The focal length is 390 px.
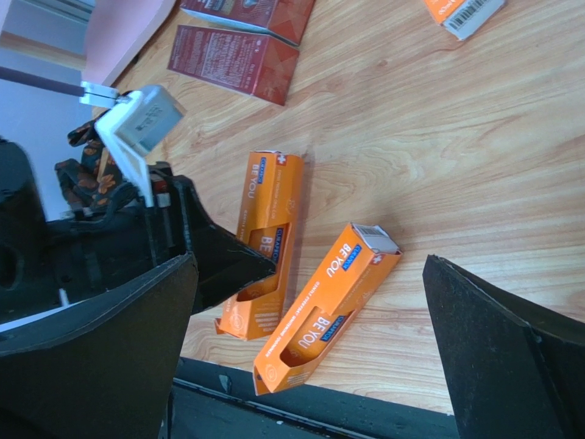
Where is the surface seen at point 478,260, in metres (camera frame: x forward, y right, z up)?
(0.248, 0.120, -0.027)

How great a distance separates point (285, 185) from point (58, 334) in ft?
0.910

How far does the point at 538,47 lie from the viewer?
229 mm

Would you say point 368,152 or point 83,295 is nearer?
point 83,295

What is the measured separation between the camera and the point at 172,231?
0.266 meters

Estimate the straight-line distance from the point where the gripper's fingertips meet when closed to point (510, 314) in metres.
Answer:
0.079

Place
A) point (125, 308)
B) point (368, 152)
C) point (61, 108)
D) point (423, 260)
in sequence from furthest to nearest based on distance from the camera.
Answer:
point (61, 108) → point (368, 152) → point (423, 260) → point (125, 308)

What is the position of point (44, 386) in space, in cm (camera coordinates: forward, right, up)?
(6.9, -4.3, -2.9)

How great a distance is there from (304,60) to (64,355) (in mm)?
355

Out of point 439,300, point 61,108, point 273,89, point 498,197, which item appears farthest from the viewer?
point 61,108

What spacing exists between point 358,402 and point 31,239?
265 mm

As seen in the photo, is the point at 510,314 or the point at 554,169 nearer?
the point at 510,314

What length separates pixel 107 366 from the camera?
8.9 centimetres

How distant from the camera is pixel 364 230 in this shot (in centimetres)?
28.2

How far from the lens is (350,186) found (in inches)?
12.89

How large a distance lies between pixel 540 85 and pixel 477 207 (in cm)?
8.1

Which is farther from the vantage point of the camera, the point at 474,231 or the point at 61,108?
the point at 61,108

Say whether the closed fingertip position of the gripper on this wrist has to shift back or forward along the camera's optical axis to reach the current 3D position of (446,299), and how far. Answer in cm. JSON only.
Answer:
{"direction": "back", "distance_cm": 3.1}

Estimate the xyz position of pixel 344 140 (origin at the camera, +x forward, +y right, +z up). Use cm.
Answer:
(33.5, 4.5, 6.7)

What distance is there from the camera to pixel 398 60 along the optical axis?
29.9cm

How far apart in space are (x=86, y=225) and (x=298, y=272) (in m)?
0.182

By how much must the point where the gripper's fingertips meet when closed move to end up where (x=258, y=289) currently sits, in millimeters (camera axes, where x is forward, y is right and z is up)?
(187, -34, -43)

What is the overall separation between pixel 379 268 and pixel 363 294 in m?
0.027

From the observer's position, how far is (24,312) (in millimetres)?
235

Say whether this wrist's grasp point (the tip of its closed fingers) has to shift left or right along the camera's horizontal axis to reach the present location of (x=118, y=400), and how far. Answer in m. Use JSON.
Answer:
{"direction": "left", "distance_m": 0.047}

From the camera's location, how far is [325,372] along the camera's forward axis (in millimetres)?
335

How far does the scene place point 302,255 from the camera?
36.2 cm
